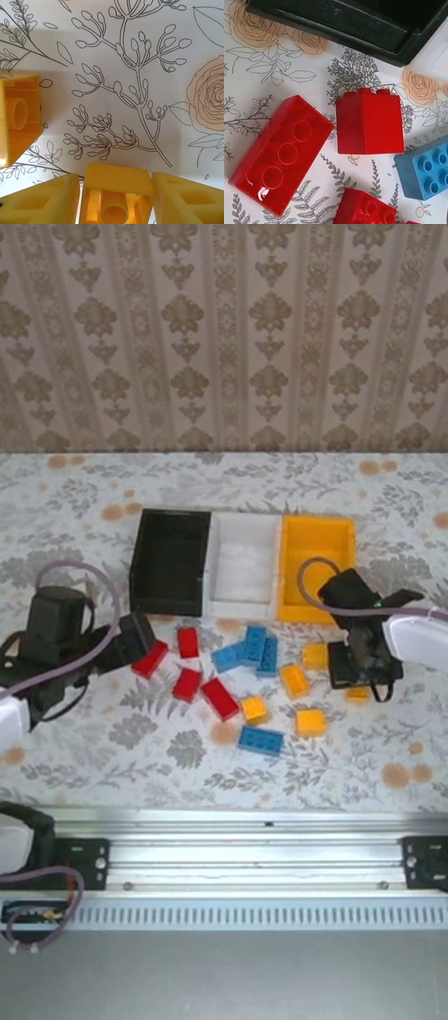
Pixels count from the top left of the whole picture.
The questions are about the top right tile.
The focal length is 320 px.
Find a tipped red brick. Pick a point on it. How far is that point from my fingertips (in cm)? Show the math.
Where the fingertips would meet: pixel (297, 205), depth ≈ 9.4 cm
Tipped red brick: pixel (370, 121), depth ≈ 20.2 cm
Ahead = object depth - fingertip depth = 20.2 - 9.4 = 10.8 cm
Right of the fingertips ≈ 4.8 cm
Down from the fingertips ≈ -1.4 cm
Total distance = √(ahead² + right² + down²) = √(10.8² + 4.8² + (-1.4)²) = 11.9 cm
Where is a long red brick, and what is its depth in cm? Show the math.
Pixel: (280, 153)
Edge pixels: (253, 199), (315, 110)
Size in the image = √((315 - 253)² + (199 - 110)²) = 108 px
True size ≈ 6.3 cm
Depth = focal length · true size / size in the image = 320 · 6.3 / 108 = 18.7 cm
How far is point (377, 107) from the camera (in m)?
0.206
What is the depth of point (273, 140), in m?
0.181
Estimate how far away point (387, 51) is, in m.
0.210
